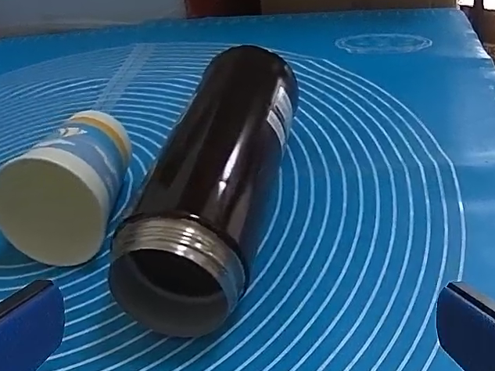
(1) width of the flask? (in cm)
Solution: 6.1cm.
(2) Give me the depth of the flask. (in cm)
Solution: 26.2cm.
